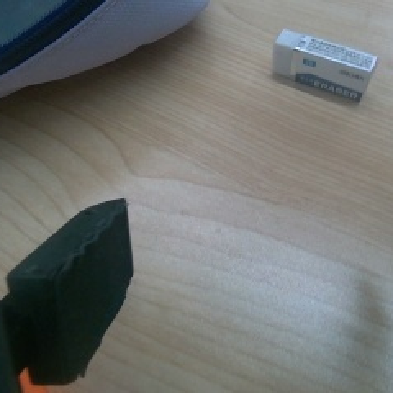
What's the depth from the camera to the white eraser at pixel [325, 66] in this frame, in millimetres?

151 mm

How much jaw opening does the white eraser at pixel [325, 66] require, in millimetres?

20 mm

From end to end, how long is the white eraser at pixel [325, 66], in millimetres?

43 mm

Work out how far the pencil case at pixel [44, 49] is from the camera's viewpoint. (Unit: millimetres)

121 mm

